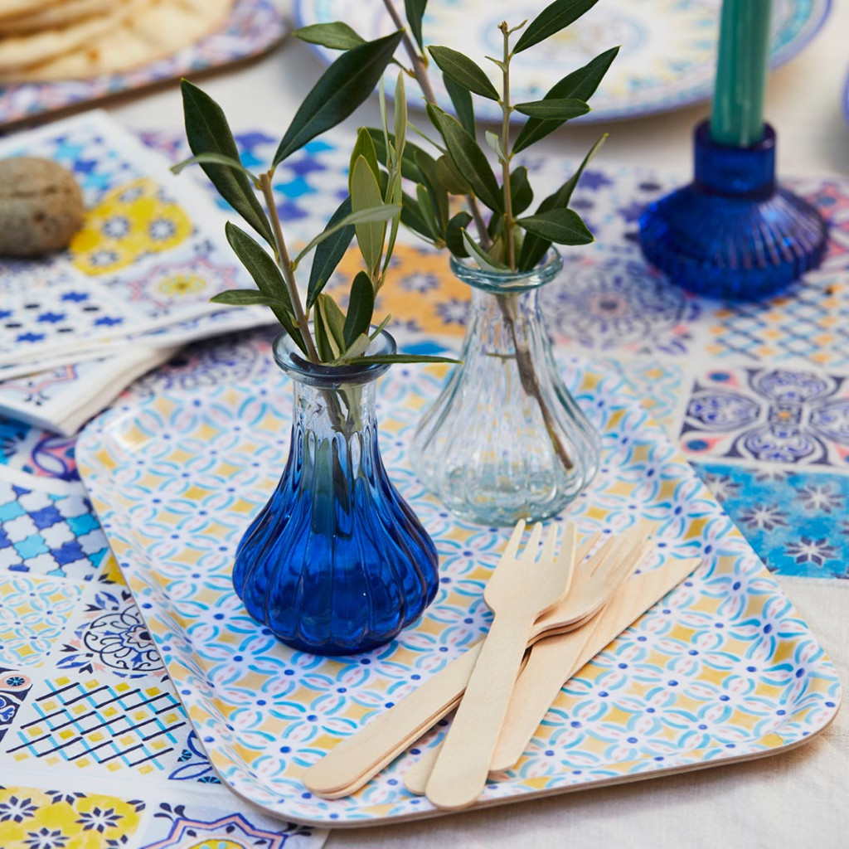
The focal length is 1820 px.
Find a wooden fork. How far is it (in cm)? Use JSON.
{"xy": [456, 677], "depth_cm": 54.9}
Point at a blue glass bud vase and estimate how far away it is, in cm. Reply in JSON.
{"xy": [334, 522], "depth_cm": 55.8}
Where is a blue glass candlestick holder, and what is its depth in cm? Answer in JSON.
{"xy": [733, 224], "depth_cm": 79.0}
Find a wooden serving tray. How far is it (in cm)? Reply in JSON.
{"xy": [311, 702], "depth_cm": 55.6}
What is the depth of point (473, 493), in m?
0.640
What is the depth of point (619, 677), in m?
0.564
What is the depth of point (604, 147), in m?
0.931
